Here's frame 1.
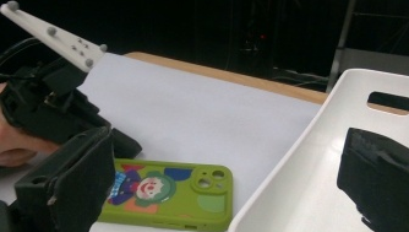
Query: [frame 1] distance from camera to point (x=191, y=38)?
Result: about 162 centimetres
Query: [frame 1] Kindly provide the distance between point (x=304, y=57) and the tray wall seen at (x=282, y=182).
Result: about 217 centimetres
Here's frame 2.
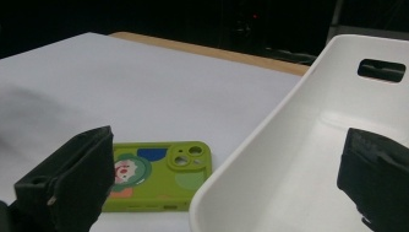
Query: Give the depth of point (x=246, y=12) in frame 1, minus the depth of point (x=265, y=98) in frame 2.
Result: 163 centimetres
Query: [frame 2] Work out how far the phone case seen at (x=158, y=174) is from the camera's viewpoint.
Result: about 23 centimetres
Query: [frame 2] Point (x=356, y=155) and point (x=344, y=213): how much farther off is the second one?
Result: about 12 centimetres
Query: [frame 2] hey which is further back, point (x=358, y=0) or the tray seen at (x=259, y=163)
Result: point (x=358, y=0)
